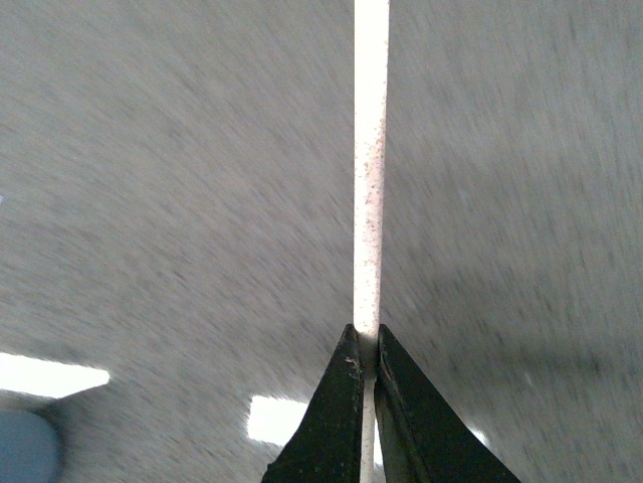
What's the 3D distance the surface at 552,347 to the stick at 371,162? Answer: Estimated: 16.1 centimetres.
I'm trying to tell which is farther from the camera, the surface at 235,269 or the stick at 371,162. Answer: I'd go with the surface at 235,269.
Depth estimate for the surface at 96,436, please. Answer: Estimated at 23.3 centimetres.
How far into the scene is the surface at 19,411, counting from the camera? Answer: Somewhere near 24.6 centimetres.
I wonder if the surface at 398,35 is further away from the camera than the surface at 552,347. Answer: Yes.
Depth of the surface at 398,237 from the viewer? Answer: Its depth is about 21.9 centimetres.
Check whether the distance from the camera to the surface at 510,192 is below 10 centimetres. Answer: No.
